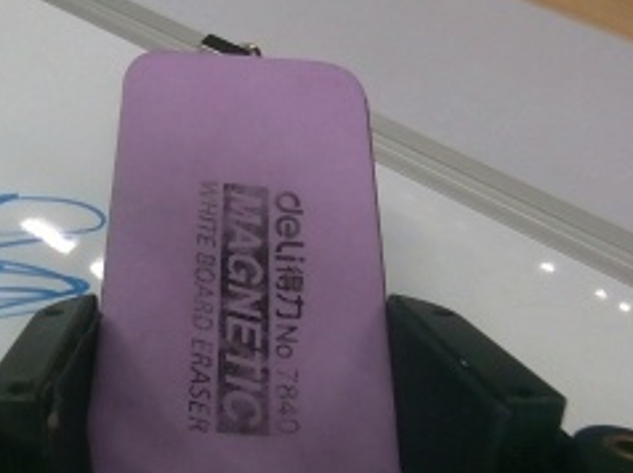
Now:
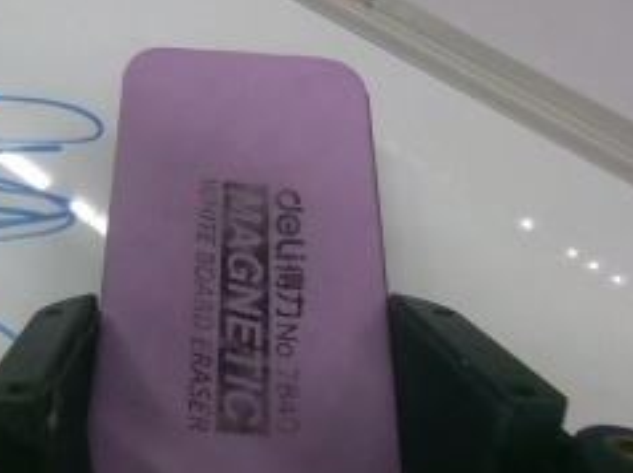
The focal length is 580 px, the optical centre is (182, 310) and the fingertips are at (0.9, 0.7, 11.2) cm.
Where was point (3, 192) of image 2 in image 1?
[26, 275]
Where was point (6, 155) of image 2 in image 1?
[28, 245]
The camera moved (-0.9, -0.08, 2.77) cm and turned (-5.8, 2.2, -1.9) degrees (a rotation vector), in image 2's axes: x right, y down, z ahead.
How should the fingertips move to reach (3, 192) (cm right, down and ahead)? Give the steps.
Same point in image 1: (26, 275)
Lens distortion: small
With the camera's turn undone = (26, 275) rotated by (5.8, -2.2, 1.9) degrees = (2, 209)
Shift in y = 209 − 192 = 17 px
Pixels from centre = 209 − 310 = -101 px
Depth = (focal length × move down − pixels from centre × move ahead) / shift = (580 × (-0.08) − (-101) × 2.77) / 17 = (-46.4 − (-279.77)) / 17 = 233.37 / 17 = 13.7 cm
Right of the camera = (x − centre x) × depth / focal length = (3 − 182) × 13.7 / 580 = -4.2 cm
Down from the camera = (y − centre y) × depth / focal length = (192 − 310) × 13.7 / 580 = -2.8 cm
From the fingertips = (right, down, depth) − fingertips = (-4.2, -2.8, 13.7) − (0.9, 0.7, 11.2) = (-5.1, -3.5, 2.5) cm
Is that point where the fingertips would close? no
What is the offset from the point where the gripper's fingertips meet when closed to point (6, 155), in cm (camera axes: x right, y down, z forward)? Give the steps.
Same point in image 1: (28, 245)
Lens distortion: small
With the camera's turn undone = (28, 245) rotated by (5.8, -2.2, 1.9) degrees = (4, 178)
Shift in y = 178 − 155 = 23 px
Pixels from centre = 178 − 310 = -132 px
Depth = (focal length × move down − pixels from centre × move ahead) / shift = (580 × (-0.08) − (-132) × 2.77) / 23 = (-46.4 − (-365.64)) / 23 = 319.24 / 23 = 13.9 cm
Right of the camera = (x − centre x) × depth / focal length = (6 − 182) × 13.9 / 580 = -4.2 cm
Down from the camera = (y − centre y) × depth / focal length = (155 − 310) × 13.9 / 580 = -3.7 cm
From the fingertips = (right, down, depth) − fingertips = (-4.2, -3.7, 13.9) − (0.9, 0.7, 11.2) = (-5.1, -4.4, 2.7) cm
Is that point where the fingertips would close? no
